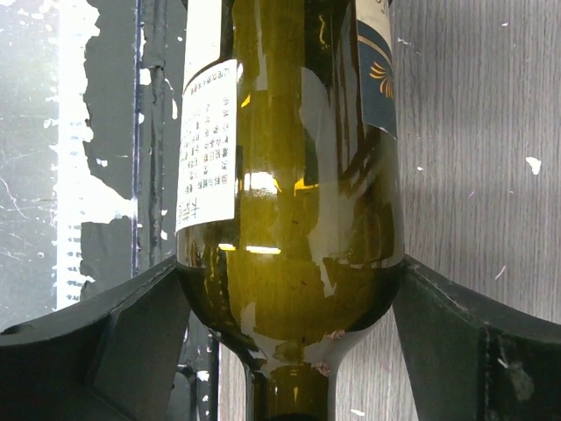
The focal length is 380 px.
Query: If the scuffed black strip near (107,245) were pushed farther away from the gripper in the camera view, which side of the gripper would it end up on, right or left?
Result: left
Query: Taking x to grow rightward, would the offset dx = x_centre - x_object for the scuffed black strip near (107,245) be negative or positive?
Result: positive
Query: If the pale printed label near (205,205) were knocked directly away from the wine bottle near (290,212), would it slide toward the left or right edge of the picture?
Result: left
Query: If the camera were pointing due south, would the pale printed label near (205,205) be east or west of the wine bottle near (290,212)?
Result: east
